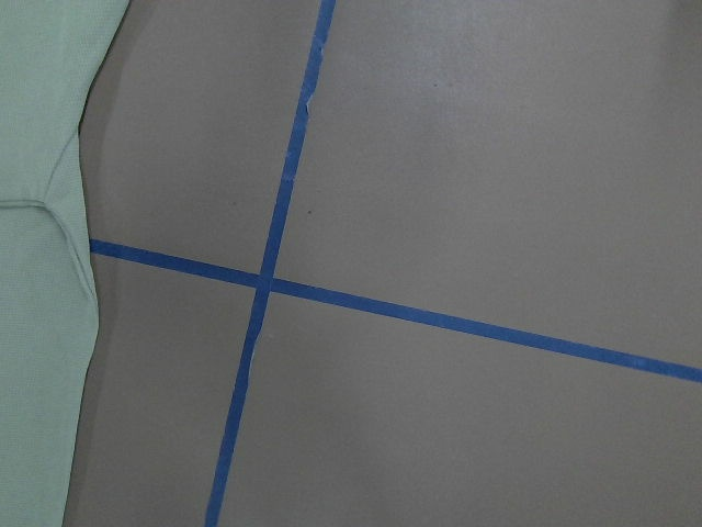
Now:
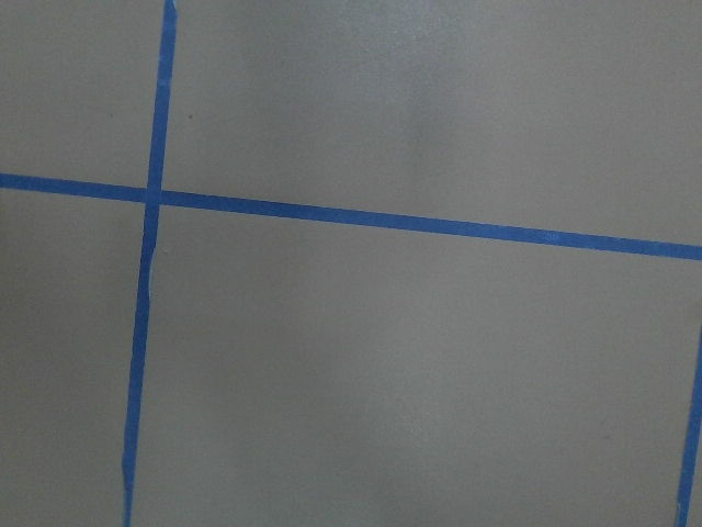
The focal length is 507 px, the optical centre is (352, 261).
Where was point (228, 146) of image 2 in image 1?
[341, 243]
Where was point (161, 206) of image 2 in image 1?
[271, 293]
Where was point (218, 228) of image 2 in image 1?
[322, 319]
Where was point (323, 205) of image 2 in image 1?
[423, 308]
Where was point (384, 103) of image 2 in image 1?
[492, 219]
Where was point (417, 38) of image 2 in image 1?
[529, 163]
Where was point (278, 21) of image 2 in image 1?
[401, 133]
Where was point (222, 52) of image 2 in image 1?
[345, 155]
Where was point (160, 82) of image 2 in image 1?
[285, 177]
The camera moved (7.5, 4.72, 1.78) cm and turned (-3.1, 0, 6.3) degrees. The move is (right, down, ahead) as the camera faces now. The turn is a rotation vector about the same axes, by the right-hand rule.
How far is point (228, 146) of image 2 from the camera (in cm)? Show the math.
Same point in image 1: (341, 243)
Lens distortion: small
With the camera's turn undone = (341, 243) rotated by (3.1, 0, -6.3) degrees = (338, 217)
Disparity in x = 338 - 228 = 110 px
Pixels from centre = 338 - 352 = -14 px
Depth = (focal length · move right - pixels from centre · move ahead) / disparity = (507 · 7.5 - (-14) · 1.78) / 110 = (3802.5 - (-24.92)) / 110 = 3827.42 / 110 = 34.8 cm
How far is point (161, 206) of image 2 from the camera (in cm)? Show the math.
Same point in image 1: (271, 293)
Lens distortion: small
With the camera's turn undone = (271, 293) rotated by (3.1, 0, -6.3) degrees = (274, 274)
Disparity in x = 274 - 161 = 113 px
Pixels from centre = 274 - 352 = -78 px
Depth = (focal length · move right - pixels from centre · move ahead) / disparity = (507 · 7.5 - (-78) · 1.78) / 113 = (3802.5 - (-138.84)) / 113 = 3941.34 / 113 = 34.9 cm
